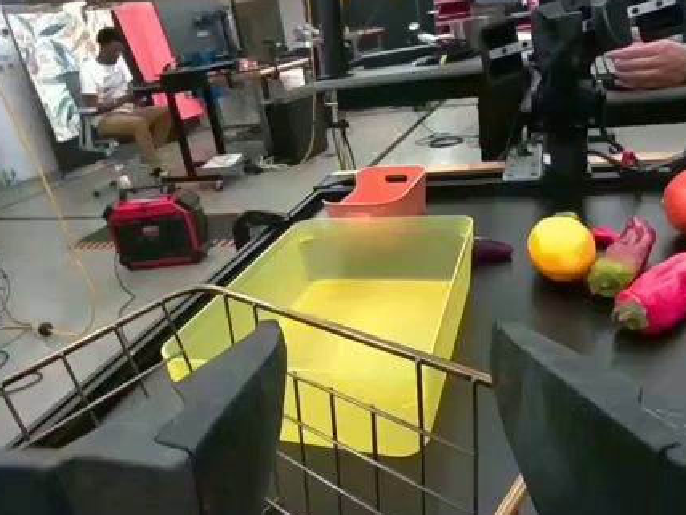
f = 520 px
Prompt: The spot at (146, 74) is how far from the spot at (53, 18)?
[A] 865 millimetres [B] 424 millimetres [C] 1766 millimetres
Response: C

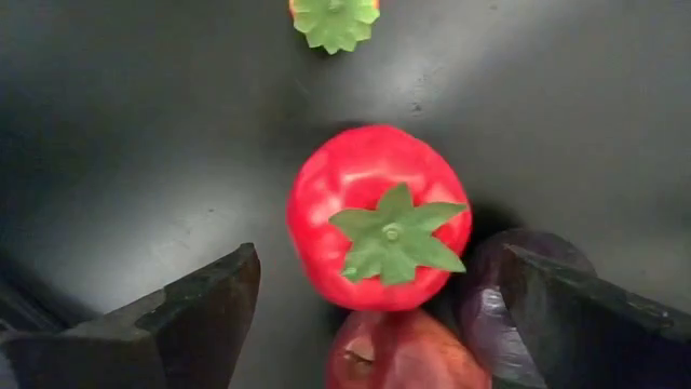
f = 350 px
Prompt: The spot at (191, 203) is how far from the spot at (193, 37)?
[A] 135 millimetres [B] 247 millimetres [C] 454 millimetres [D] 73 millimetres
Response: D

